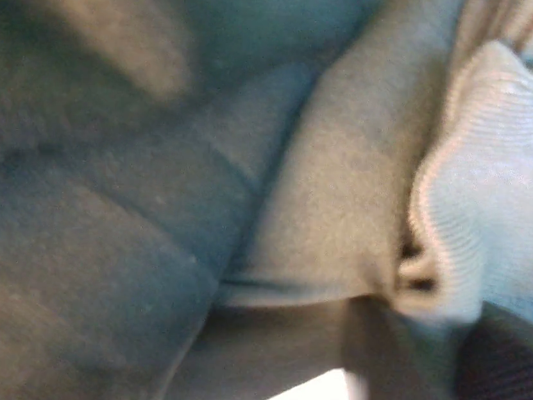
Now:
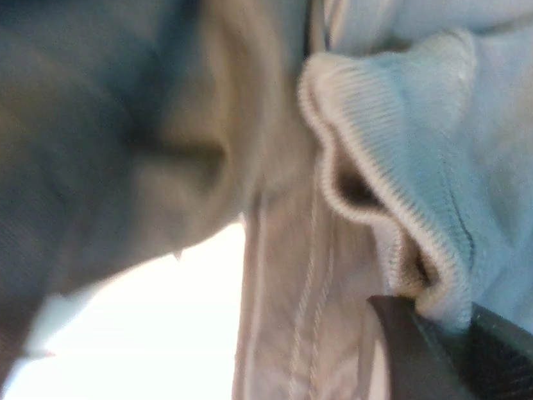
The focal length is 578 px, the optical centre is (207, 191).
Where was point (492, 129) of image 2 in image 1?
out of view
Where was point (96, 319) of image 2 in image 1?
out of view
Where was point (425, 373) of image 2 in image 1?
on the gripper
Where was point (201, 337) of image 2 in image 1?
out of view
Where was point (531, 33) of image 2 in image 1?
out of view
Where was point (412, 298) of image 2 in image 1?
on the gripper
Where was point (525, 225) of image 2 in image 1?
out of view
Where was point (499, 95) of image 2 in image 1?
out of view
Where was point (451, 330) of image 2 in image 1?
on the gripper
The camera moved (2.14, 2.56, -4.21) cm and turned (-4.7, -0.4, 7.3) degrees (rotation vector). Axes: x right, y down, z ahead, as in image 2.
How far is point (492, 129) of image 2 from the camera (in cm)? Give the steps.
Same point in image 1: out of view, so can't triangulate
Depth ~ 14.7 cm
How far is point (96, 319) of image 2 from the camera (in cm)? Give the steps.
Same point in image 1: out of view, so can't triangulate
Depth ~ 16.0 cm
